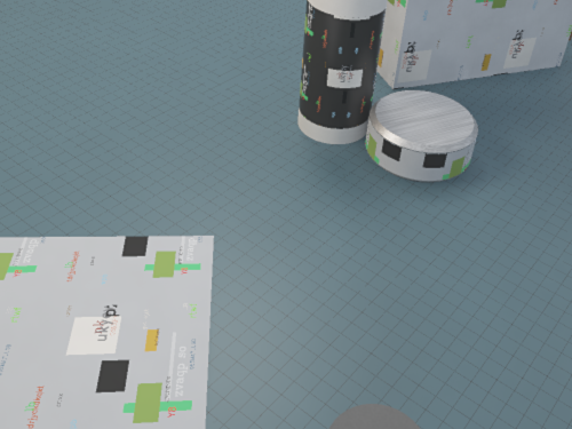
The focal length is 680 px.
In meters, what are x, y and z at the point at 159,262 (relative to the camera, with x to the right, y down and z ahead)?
(-0.079, 0.030, 0.438)

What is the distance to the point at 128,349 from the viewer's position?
0.388 meters

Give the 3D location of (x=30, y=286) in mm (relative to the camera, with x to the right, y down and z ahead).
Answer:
(-150, 42, 419)

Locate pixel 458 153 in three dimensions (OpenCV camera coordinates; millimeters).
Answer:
(128, -45, 496)

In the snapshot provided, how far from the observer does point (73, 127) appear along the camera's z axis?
542 millimetres

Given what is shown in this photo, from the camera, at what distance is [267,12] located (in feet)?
2.363

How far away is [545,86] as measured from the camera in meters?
0.634

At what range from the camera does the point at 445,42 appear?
23.49 inches

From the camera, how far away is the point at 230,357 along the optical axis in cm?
38.6

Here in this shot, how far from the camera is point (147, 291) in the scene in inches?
16.52

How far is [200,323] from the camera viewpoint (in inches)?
15.87

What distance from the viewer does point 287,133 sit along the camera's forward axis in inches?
21.72

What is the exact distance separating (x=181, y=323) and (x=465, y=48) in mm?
372
